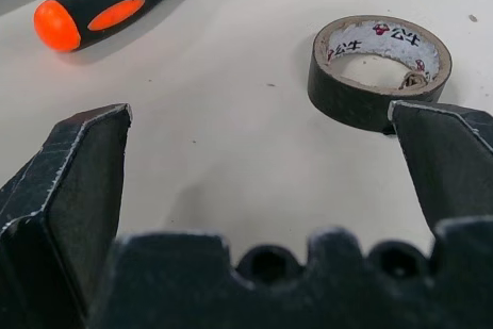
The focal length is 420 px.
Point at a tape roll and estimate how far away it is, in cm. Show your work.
Position in the image: (352, 102)
Edge pixels: (311, 63), (445, 83)
Apparent size = sqrt((445 - 311)**2 + (83 - 63)**2) = 135 px
Physical size ~ 4.7 cm
Distance from the camera = focal length * physical size / apparent size = 420 * 4.7 / 135 = 14.6 cm
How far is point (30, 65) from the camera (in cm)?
17.3
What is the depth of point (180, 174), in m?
0.13
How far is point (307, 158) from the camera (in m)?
0.14
